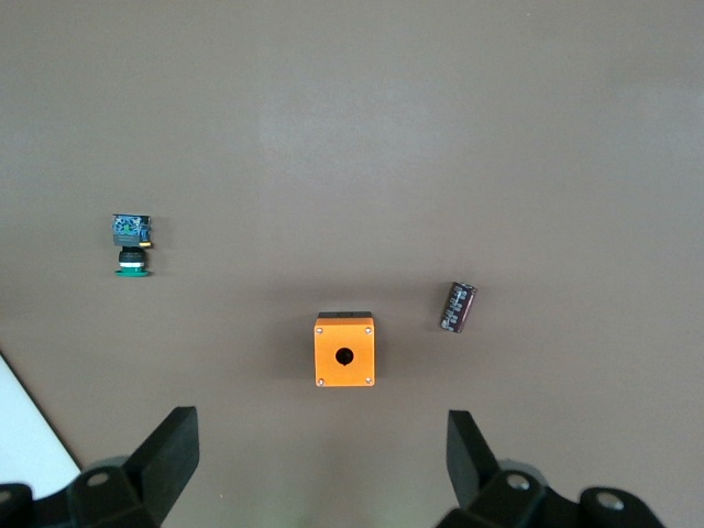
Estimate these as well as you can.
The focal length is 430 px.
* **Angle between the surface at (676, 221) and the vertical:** 90°
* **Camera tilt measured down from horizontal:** 80°
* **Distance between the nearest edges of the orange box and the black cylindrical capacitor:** 9 centimeters
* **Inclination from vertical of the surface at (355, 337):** 88°
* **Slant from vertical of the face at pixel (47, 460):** 6°
